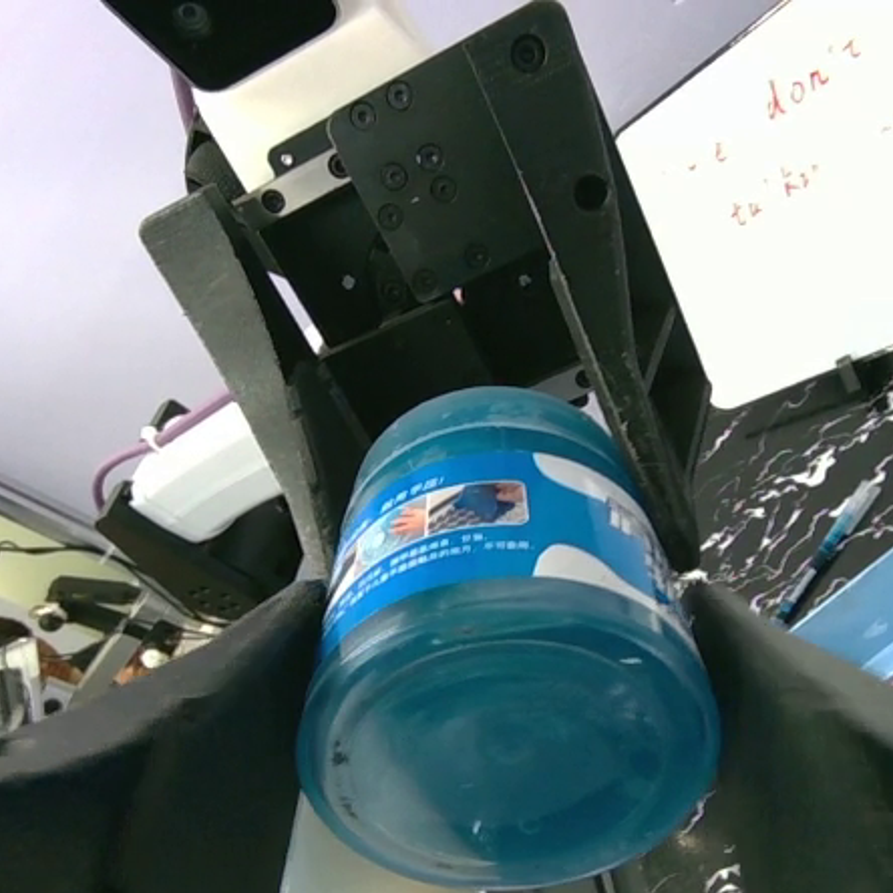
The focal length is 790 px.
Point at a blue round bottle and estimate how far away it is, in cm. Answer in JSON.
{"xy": [509, 723], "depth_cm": 10.9}
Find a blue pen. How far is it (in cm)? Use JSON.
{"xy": [865, 493], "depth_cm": 61.8}
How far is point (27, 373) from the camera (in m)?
0.86
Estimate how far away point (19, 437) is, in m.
0.90
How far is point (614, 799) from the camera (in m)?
0.12
